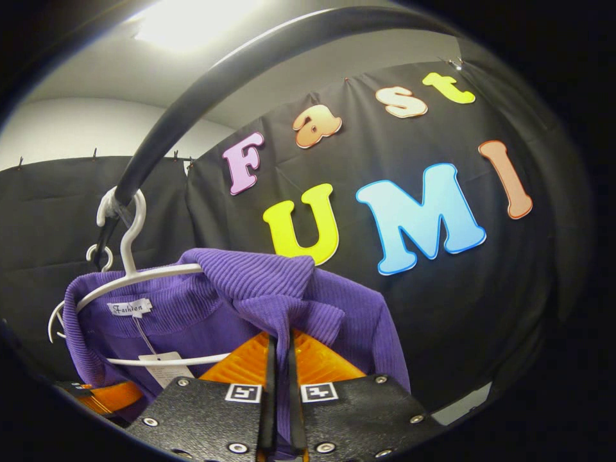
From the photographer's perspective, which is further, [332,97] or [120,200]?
[332,97]

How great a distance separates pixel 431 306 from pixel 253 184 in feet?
3.017

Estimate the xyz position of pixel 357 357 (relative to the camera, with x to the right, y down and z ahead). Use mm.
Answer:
(49, 125, 148)

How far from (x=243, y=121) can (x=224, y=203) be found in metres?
2.074

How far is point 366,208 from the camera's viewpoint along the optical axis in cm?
67.4

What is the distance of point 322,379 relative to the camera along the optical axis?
0.074m

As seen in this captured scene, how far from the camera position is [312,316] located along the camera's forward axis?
5.33 inches

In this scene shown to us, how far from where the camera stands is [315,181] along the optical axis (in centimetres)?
78.9

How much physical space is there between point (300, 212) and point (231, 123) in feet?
7.651

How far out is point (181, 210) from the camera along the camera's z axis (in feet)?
3.394

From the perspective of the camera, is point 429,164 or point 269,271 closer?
point 269,271

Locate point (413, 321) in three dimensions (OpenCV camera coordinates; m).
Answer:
(0.347, 0.319, 0.536)

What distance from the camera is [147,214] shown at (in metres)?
0.862

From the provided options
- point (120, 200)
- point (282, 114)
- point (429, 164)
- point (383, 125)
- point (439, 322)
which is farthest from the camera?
point (282, 114)

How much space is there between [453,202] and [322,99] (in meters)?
0.757

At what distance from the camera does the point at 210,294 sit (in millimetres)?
148

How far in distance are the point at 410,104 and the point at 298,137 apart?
53.6 centimetres

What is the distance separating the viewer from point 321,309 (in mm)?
139

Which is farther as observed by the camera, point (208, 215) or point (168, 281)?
point (208, 215)

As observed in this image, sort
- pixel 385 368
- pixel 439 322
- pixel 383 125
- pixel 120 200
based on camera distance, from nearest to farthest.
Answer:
pixel 120 200 < pixel 385 368 < pixel 439 322 < pixel 383 125

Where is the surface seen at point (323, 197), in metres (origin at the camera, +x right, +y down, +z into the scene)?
(0.061, -0.140, 0.762)

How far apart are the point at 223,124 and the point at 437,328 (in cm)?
302.0

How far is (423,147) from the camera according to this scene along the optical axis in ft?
1.925
